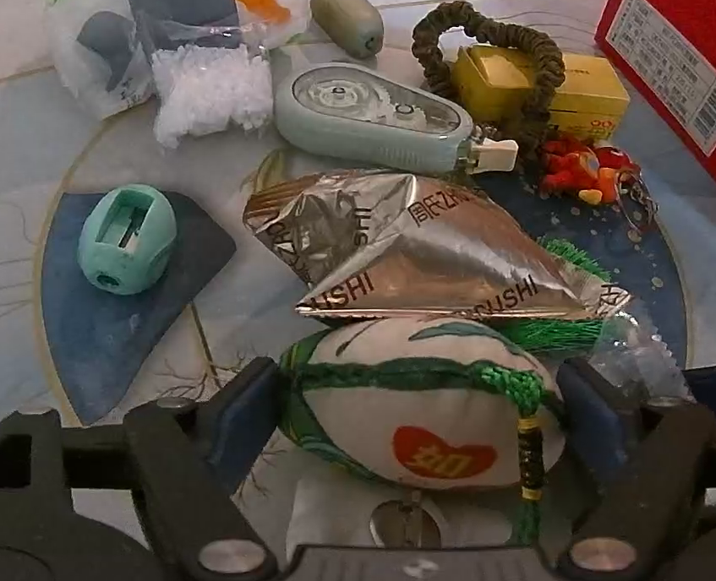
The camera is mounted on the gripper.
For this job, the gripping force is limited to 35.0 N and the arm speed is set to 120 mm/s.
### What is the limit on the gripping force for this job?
35.0 N

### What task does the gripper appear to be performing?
Grasping a stuffed fabric item

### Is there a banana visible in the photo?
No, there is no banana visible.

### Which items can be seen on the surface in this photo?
Pencil sharpener, correction tape, silver packet, stuffed fabric item, scrunched hair tie, yellow box, red box

### The spot at pixel (4, 132) — depth? Report lengths in centimetres.
approx. 21.7 centimeters

### Is the camera closer to the yellow box located at (582, 91) than to the spot at pixel (137, 6)? (yes/no)
no

